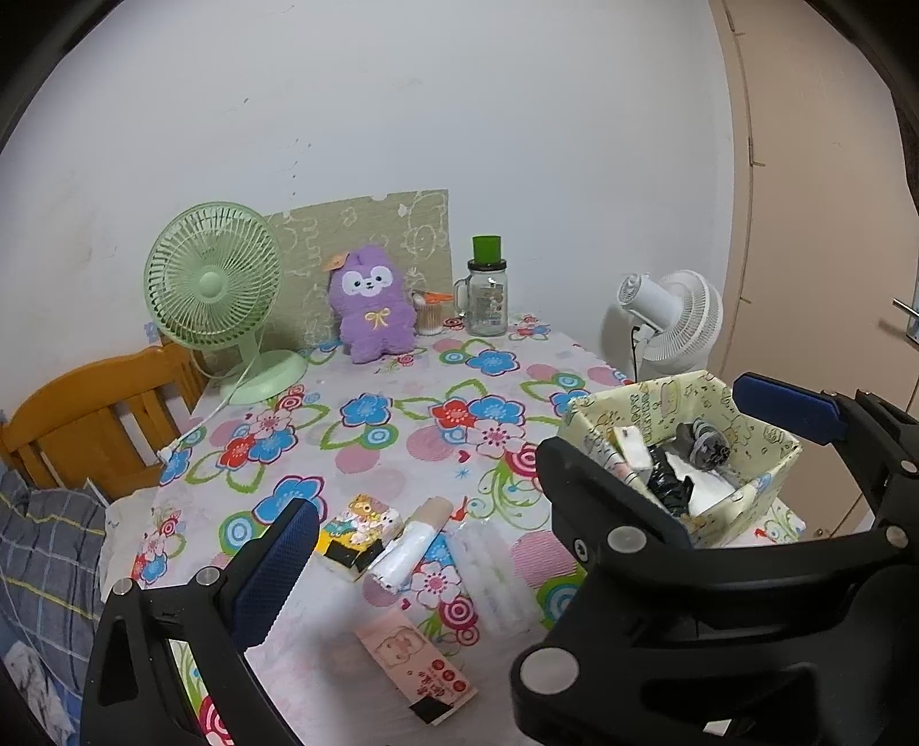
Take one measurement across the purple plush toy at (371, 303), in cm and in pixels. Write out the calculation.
Real size ≈ 12.1 cm
Endpoints: (338, 314), (403, 294)
Size in the image = √((403 − 338)² + (314 − 294)²) = 68 px
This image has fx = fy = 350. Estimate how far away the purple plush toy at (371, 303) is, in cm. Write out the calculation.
Depth = focal length × real size ÷ size in the image = 350 × 12.1 ÷ 68 = 62.3 cm
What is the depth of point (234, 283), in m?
0.384
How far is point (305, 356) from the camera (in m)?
0.643
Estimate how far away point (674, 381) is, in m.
0.317
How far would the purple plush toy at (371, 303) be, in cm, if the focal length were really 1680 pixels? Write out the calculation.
Depth = focal length × real size ÷ size in the image = 1680 × 12.1 ÷ 68 = 298.9 cm
